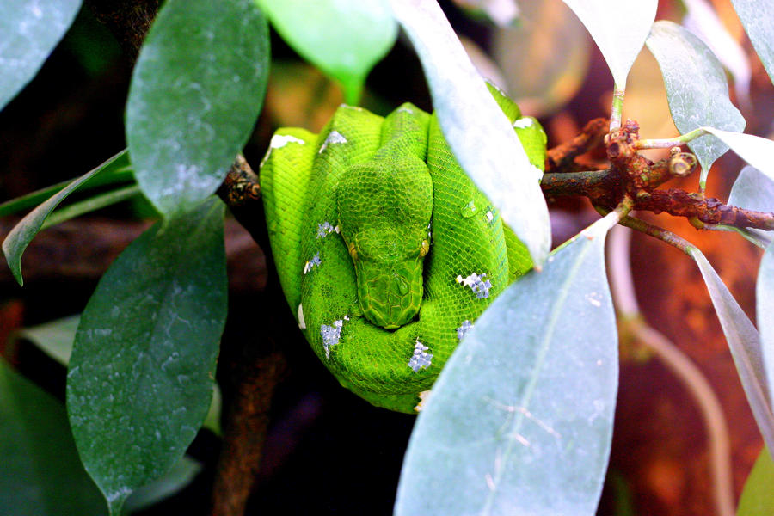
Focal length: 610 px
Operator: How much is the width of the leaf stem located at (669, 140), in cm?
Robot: about 0.5 cm
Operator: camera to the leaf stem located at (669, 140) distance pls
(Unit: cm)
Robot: about 27.2 cm
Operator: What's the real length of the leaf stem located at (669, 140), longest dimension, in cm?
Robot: about 3.4 cm
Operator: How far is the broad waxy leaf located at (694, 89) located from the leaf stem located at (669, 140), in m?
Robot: about 0.043 m
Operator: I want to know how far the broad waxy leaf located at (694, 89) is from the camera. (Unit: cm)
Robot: about 29.4 cm
